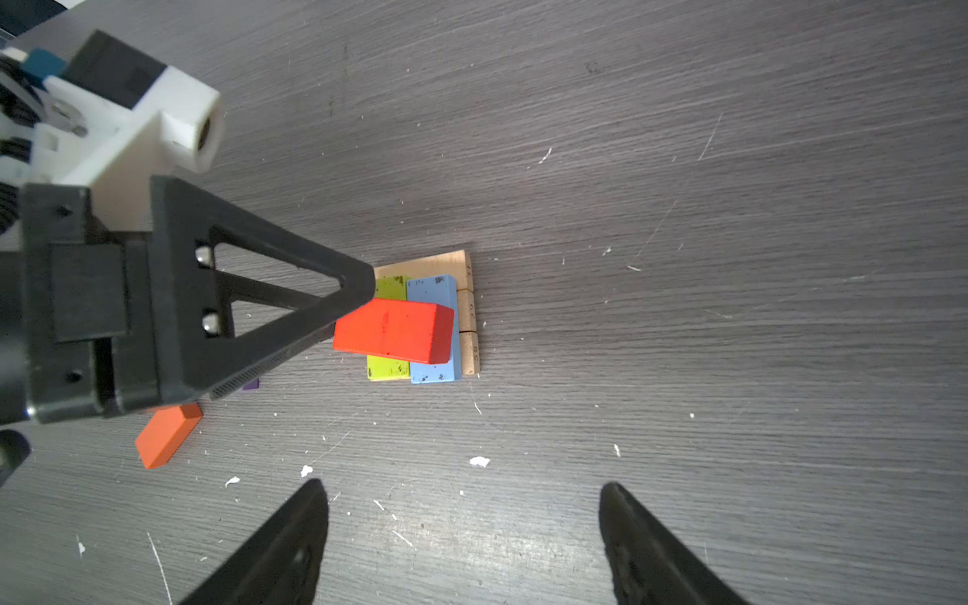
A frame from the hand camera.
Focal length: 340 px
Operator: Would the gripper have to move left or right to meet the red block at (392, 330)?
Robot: To reach the red block at (392, 330), the hand has to go left.
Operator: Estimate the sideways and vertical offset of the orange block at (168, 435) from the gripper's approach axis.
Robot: To line the gripper up with the orange block at (168, 435) in its own frame, it should move 10.1 in left and 5.5 in down.
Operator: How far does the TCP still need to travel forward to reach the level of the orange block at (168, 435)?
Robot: Moving straight along its axis, the tool tip reaches the level of the orange block at (168, 435) after 6.1 in.
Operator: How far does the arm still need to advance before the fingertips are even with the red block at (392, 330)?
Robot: The forward offset of the red block at (392, 330) from the gripper's fingertips along the tool axis is 3.7 in.
